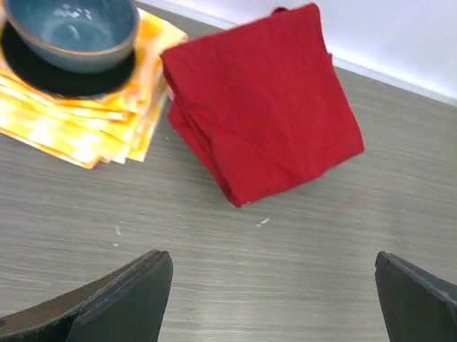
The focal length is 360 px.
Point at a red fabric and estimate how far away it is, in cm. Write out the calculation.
Position in the image: (260, 112)
Opposite edges: (231, 30), (289, 188)
Apparent size = √((289 - 231)² + (188 - 30)²) = 168 px
Actual size ≈ 20.3 cm
Distance from the camera = focal length · actual size / apparent size = 360 · 20.3 / 168 = 43.5 cm
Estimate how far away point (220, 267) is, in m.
0.454
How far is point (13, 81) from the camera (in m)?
0.418
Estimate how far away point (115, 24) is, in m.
0.453
